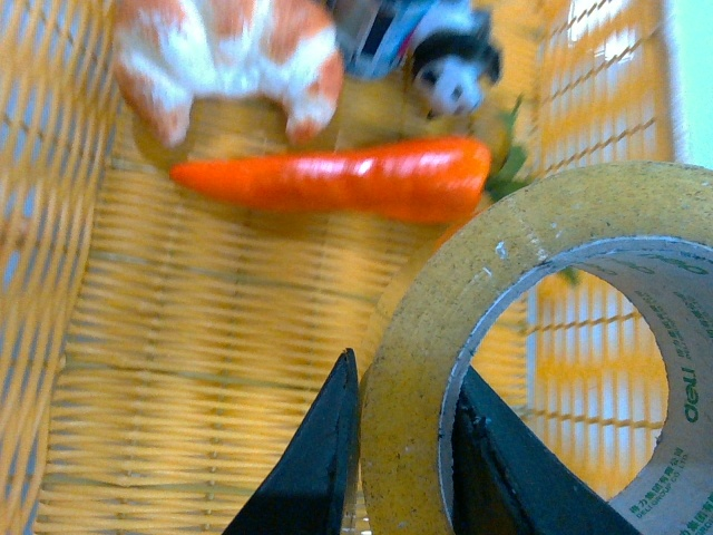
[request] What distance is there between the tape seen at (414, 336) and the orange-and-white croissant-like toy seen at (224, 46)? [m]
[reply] 0.160
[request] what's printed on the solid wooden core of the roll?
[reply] the core isn't wooden, it's whitish with "deli" printed on it
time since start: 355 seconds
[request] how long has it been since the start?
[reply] 355 seconds
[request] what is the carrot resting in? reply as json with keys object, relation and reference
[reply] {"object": "carrot", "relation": "in", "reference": "woven tray"}
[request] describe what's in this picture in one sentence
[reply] a black gripper is by a roll of clear tape above a woven yellow tray holding an orange carrot, a small black and white panda-like figure and an orange and white toy.
